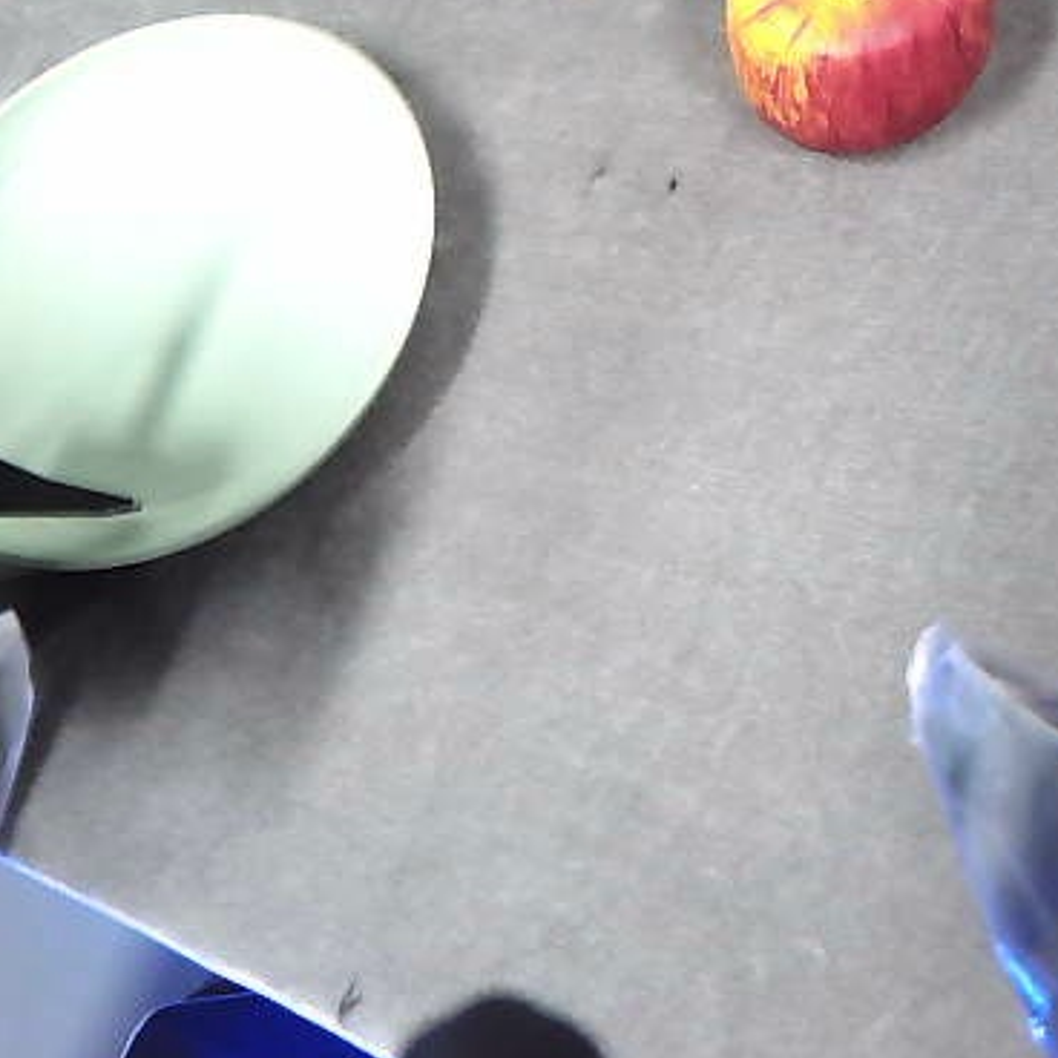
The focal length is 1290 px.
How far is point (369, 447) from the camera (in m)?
0.390
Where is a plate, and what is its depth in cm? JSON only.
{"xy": [173, 248], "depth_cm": 44.4}
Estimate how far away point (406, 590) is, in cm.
36.7
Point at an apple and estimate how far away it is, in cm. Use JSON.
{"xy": [861, 10], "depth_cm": 33.3}
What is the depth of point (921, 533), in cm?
33.2
